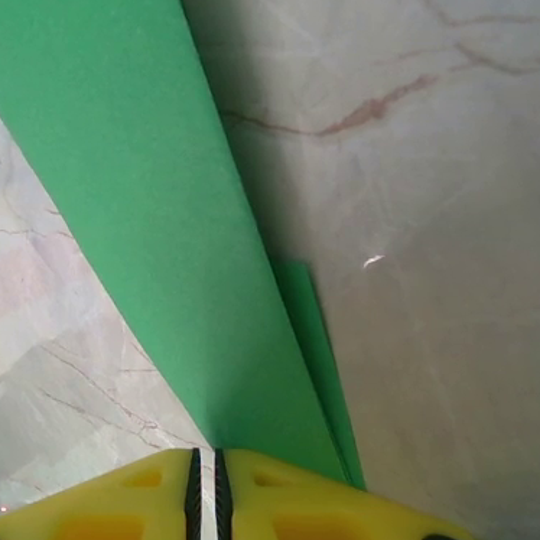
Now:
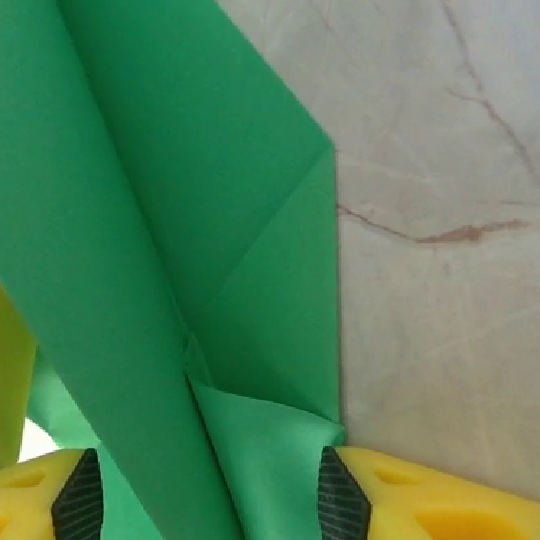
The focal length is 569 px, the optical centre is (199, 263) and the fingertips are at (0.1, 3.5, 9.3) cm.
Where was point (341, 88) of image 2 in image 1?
out of view
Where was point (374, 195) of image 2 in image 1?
[265, 89]
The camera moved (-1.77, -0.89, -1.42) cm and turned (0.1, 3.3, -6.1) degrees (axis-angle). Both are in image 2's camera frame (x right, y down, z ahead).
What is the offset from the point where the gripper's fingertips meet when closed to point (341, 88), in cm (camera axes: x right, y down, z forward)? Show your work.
In image 1: out of view, so can't triangulate
Depth: about 7.4 cm
Right of the camera = (x - centre x) * depth / focal length = (341 - 199) * 7.4 / 569 = 1.8 cm
Down from the camera = (y - centre y) * depth / focal length = (88 - 263) * 7.4 / 569 = -2.3 cm
From the fingertips = (right, down, depth) - fingertips = (1.8, -2.3, 7.4) - (0.1, 3.5, 9.3) = (1.7, -5.8, -1.9) cm
Would closing now pinch that exact spot? no
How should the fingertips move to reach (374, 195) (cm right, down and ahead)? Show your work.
In image 1: (265, 89)
Lens distortion: small
Corrected for the turn = (265, 89) rotated by (-0.1, -3.3, 6.1) degrees = (250, 97)
Parallax in x = 250 - 374 = -124 px
Pixels from centre = 250 - 199 = 51 px
Depth = (focal length * move right - pixels from centre * move ahead) / parallax = (569 * (-1.77) - 51 * (-1.42)) / (-124) = (-1007.13 - (-72.42)) / (-124) = -934.71 / (-124) = 7.5 cm
Right of the camera = (x - centre x) * depth / focal length = (374 - 199) * 7.5 / 569 = 2.3 cm
Down from the camera = (y - centre y) * depth / focal length = (195 - 263) * 7.5 / 569 = -0.9 cm
From the fingertips = (right, down, depth) - fingertips = (2.3, -0.9, 7.5) - (0.1, 3.5, 9.3) = (2.2, -4.4, -1.8) cm
Would closing now pinch that exact spot? no
